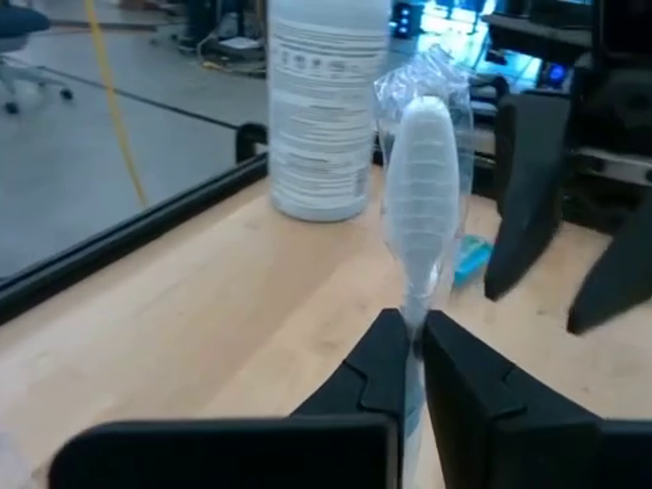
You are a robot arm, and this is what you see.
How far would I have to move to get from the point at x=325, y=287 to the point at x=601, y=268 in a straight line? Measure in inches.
Somewhere around 10.5 in.
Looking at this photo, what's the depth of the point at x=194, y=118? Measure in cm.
I'd say 302.4 cm.
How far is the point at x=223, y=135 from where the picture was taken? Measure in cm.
Close to 284.0 cm.
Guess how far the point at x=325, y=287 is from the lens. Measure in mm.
Close to 368 mm.
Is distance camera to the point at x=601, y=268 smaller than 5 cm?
No
